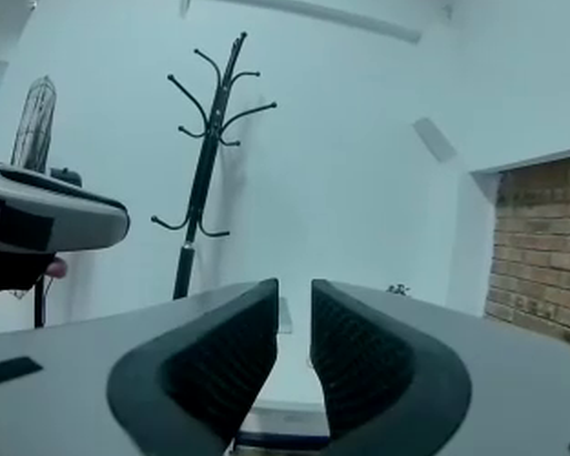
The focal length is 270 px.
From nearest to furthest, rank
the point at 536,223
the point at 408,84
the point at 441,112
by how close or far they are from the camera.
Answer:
1. the point at 536,223
2. the point at 441,112
3. the point at 408,84

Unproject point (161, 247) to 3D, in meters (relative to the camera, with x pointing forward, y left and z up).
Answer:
(1.135, 0.516, -0.096)

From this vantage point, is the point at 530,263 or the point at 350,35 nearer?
the point at 530,263

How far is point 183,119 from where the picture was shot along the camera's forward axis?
43.39 inches

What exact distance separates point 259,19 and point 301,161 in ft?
2.488

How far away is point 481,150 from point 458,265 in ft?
1.605

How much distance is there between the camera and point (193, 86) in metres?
1.093

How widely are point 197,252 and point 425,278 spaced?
1008mm

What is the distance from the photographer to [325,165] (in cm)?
115.8

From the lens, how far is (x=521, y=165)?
2.555 ft

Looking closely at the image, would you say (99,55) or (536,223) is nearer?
(536,223)

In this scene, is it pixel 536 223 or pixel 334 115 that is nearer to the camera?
pixel 536 223

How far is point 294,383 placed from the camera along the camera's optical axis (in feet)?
3.772

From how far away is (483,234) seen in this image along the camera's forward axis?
3.473 ft

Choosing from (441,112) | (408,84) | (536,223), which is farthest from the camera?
(408,84)

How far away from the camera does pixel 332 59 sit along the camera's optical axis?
3.684ft

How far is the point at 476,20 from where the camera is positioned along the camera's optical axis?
34.28 inches

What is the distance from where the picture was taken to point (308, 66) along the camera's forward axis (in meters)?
1.119

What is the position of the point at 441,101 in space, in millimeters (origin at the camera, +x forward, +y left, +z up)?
(1021, -707, 529)

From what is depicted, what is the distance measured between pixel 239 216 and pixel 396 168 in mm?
729

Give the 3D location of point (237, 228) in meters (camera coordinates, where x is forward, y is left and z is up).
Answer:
(1.155, 0.196, -0.007)

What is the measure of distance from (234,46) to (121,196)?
796 mm

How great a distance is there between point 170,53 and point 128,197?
27.57 inches
